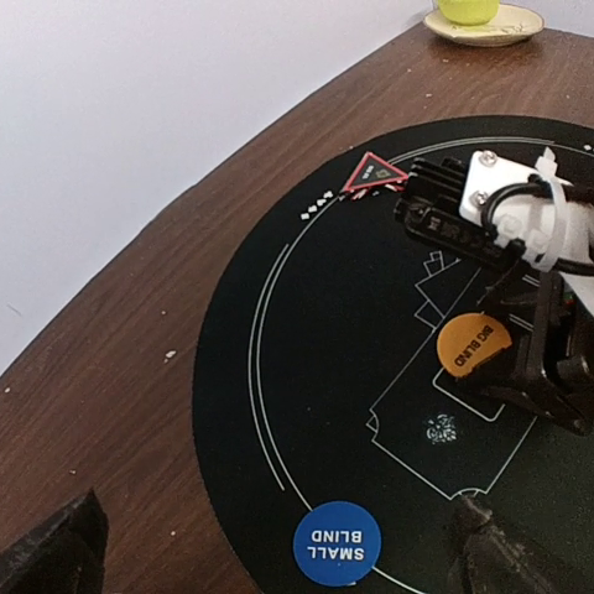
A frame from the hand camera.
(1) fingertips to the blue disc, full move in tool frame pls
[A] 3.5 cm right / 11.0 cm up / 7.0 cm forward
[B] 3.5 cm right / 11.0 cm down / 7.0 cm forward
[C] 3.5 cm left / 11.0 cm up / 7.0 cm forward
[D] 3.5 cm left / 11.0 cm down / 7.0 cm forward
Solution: [B]
